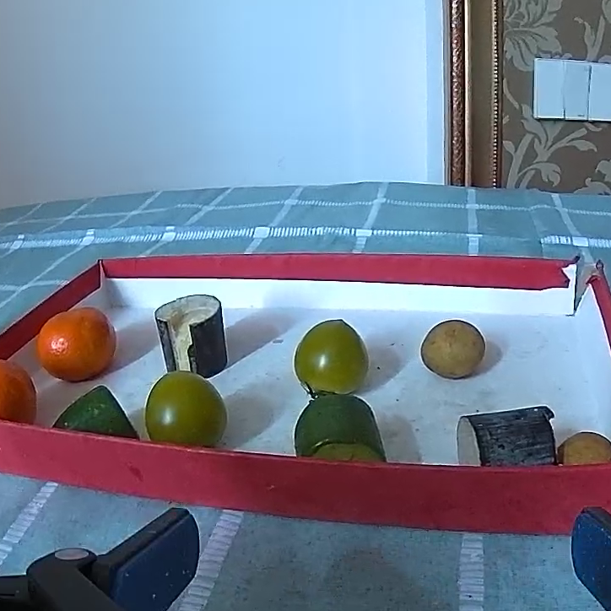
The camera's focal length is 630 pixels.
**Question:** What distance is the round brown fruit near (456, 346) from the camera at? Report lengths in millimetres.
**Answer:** 296 mm

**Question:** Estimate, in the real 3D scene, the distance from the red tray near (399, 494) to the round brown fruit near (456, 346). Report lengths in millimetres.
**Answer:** 105 mm

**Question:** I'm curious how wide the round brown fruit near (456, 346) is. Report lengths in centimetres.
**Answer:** 2.9 cm

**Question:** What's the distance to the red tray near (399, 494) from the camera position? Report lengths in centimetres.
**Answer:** 20.9 cm

